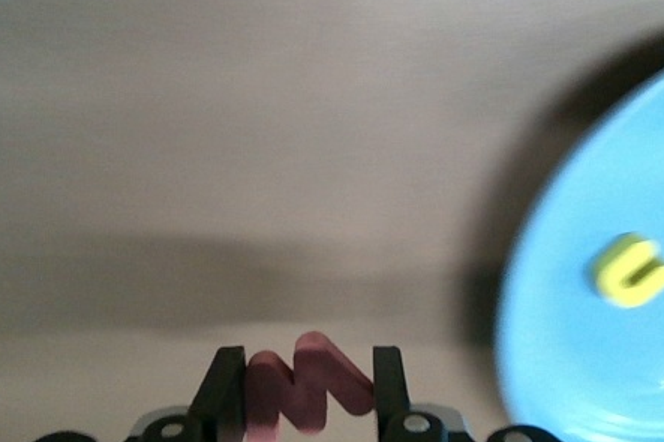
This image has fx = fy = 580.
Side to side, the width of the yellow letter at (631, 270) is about 1.1 inches.
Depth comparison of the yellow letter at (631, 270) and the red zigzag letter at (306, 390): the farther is the yellow letter.
